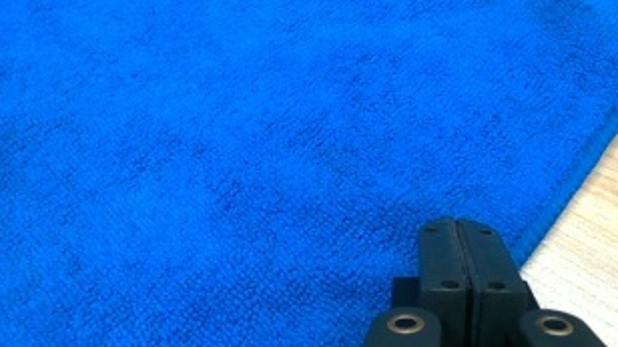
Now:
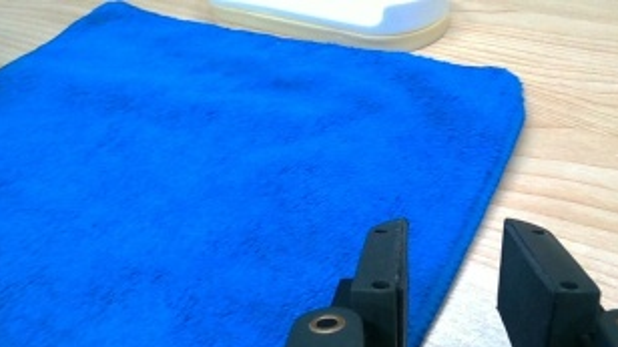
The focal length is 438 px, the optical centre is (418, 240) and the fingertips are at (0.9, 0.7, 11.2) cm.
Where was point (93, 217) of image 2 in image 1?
[134, 65]
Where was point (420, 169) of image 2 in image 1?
[527, 87]
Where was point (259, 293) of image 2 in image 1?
[317, 197]
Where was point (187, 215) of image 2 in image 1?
[242, 86]
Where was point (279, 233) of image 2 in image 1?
[350, 132]
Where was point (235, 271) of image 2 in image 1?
[290, 163]
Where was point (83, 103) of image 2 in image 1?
out of view
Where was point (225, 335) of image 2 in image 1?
[270, 235]
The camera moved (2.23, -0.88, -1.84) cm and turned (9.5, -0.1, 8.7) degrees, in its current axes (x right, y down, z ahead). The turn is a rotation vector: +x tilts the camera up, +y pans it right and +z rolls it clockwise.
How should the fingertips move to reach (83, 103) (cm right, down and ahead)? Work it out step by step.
Match in image 1: out of view, so can't triangulate
Depth ~ 22.3 cm
Right of the camera ~ -17.3 cm
Down from the camera ~ -7.1 cm
Offset = (right, down, depth) - fingertips = (-17.3, -7.1, 22.3) - (0.9, 0.7, 11.2) = (-18.2, -7.8, 11.1) cm
Would the fingertips close on that exact spot? no
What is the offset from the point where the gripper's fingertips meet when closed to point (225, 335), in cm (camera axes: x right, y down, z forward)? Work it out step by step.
Match in image 1: (270, 235)
Lens distortion: small
Without the rotation = (270, 235) rotated by (-9.5, 0.1, -8.7) degrees = (275, 331)
Parallax in x = 275 - 225 = 50 px
Pixels from centre = 275 - 418 = -143 px
Depth = (focal length * move right - pixels from centre * move ahead) / parallax = (438 * 2.23 - (-143) * (-1.84)) / 50 = (976.74 - 263.12) / 50 = 713.62 / 50 = 14.3 cm
Right of the camera = (x - centre x) * depth / focal length = (225 - 418) * 14.3 / 438 = -6.3 cm
Down from the camera = (y - centre y) * depth / focal length = (335 - 240) * 14.3 / 438 = 3.1 cm
Offset = (right, down, depth) - fingertips = (-6.3, 3.1, 14.3) - (0.9, 0.7, 11.2) = (-7.2, 2.4, 3.1) cm
Would the fingertips close on that exact spot? no
